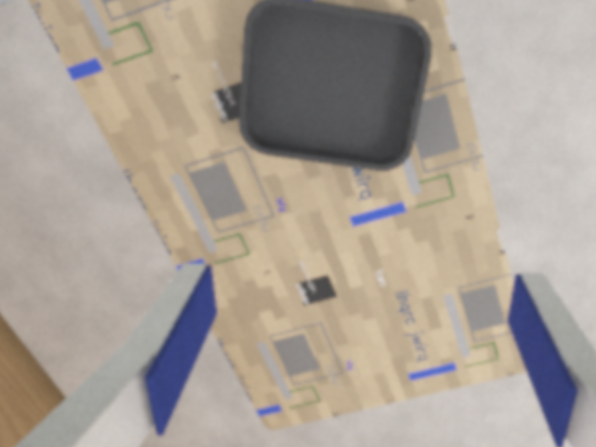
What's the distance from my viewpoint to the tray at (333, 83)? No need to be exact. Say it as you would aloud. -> thirty-nine centimetres
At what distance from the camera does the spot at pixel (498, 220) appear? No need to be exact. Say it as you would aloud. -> forty-four centimetres
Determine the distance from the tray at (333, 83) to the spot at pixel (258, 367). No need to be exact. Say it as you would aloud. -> thirty-four centimetres
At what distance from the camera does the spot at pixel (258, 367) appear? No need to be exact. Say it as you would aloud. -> fifty-seven centimetres
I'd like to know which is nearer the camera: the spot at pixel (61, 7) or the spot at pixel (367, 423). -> the spot at pixel (61, 7)
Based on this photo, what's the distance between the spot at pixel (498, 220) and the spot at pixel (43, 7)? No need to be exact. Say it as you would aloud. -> forty-five centimetres
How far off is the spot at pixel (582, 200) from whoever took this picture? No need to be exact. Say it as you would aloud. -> forty-two centimetres
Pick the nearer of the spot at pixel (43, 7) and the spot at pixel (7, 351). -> the spot at pixel (43, 7)
